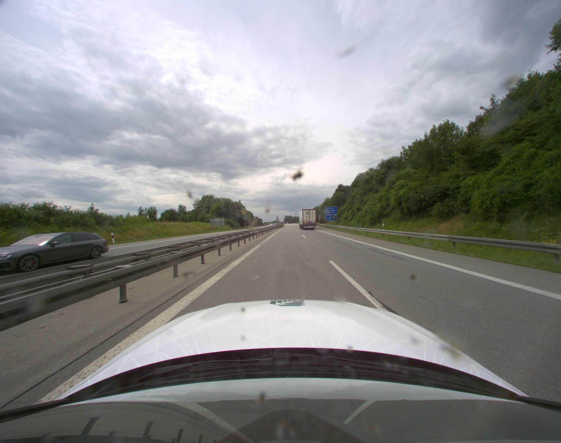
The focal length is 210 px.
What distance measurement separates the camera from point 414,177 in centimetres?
2530

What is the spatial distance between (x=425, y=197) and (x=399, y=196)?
3.66 meters

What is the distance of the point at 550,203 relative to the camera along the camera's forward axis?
36.0 feet

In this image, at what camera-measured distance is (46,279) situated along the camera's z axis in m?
3.90

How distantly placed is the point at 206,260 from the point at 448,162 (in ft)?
81.2

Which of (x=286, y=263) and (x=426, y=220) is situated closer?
(x=286, y=263)

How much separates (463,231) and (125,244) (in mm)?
22207

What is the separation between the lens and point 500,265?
689 cm

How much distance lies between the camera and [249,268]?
23.0 feet

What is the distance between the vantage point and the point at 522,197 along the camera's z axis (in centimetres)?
1191

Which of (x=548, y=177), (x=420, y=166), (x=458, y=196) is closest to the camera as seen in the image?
(x=548, y=177)

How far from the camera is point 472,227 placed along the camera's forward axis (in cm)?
1472

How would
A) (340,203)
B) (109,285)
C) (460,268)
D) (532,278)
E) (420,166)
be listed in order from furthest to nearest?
(340,203) > (420,166) > (460,268) > (532,278) > (109,285)

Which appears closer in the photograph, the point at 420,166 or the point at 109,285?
the point at 109,285

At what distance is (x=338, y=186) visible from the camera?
65588 mm

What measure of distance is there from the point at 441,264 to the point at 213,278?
24.6ft

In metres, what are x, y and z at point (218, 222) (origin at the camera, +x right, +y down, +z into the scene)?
(-18.39, 0.66, 58.93)

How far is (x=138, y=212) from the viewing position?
3821 cm

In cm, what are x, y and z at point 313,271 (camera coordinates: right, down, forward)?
(89, 156, 651)

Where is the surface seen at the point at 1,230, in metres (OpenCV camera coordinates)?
(-22.00, 0.75, 16.31)

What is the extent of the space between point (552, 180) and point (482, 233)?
3.83 m

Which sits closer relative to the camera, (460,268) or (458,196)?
(460,268)

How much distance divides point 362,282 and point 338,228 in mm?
29789
